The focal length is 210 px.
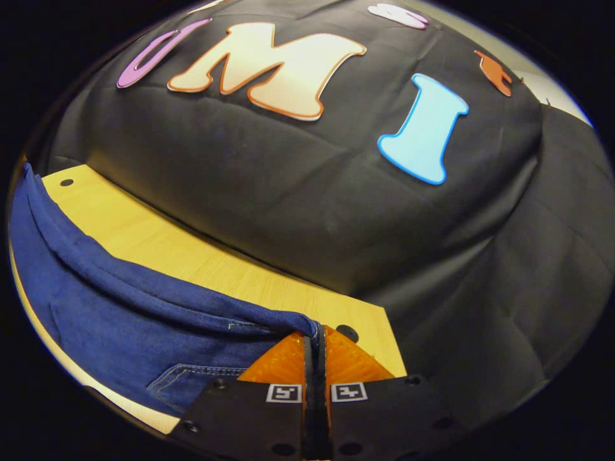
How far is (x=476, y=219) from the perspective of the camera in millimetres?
379

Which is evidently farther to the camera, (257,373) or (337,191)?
(337,191)

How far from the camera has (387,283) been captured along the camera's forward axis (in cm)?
49.6

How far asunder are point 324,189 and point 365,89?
0.753 ft

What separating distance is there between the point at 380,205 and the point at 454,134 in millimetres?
245

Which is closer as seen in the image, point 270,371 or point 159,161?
point 270,371

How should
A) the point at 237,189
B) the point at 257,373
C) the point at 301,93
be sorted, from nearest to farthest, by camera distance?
the point at 257,373 < the point at 301,93 < the point at 237,189

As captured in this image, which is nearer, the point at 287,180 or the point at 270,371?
the point at 270,371

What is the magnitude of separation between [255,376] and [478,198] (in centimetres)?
54.2

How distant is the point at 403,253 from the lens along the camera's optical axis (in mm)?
440

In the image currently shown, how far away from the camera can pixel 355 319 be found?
0.413 m

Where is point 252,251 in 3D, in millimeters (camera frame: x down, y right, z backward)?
(49, -116, -419)

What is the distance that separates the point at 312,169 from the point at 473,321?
0.705 metres

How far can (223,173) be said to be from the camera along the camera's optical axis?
0.350 m

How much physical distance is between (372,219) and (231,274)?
29.9cm

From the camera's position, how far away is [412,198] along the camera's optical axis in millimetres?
366

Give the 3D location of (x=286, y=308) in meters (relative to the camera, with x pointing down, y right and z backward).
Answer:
(0.162, -0.040, -0.347)

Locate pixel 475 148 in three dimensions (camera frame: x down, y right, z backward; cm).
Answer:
(-21.1, 36.4, -30.1)

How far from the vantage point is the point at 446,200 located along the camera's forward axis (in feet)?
1.187

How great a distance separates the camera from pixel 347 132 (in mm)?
313

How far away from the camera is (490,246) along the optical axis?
412 mm

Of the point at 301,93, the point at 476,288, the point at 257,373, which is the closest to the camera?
the point at 257,373

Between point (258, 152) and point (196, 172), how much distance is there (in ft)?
0.436
